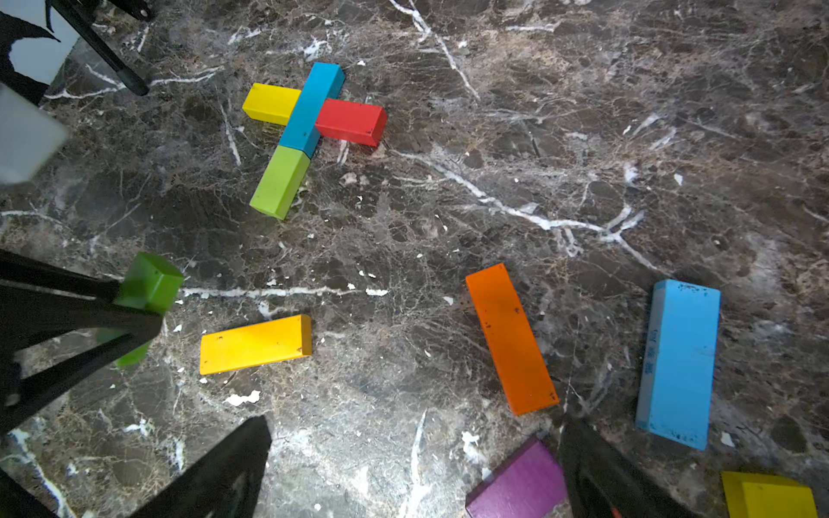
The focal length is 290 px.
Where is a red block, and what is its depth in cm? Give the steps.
Position in the image: (346, 121)
Opposite edges: (318, 116), (384, 127)
Span in the image = sqrt((384 - 318)^2 + (127 - 116)^2) = 67 px
True span: about 6.4 cm
Distance = focal length * true span / span in the image = 290 * 6.4 / 67 = 27.7 cm
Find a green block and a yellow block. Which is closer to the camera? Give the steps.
Green block: at (286, 169), depth: about 26.3 cm
Yellow block: at (277, 340), depth: about 22.4 cm
Comparison: 22.4 < 26.3
Closer to the camera: yellow block
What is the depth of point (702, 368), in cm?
16.6
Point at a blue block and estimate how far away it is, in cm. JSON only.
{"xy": [678, 371], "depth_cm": 16.8}
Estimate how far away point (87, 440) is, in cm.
25.4
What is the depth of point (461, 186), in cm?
24.0
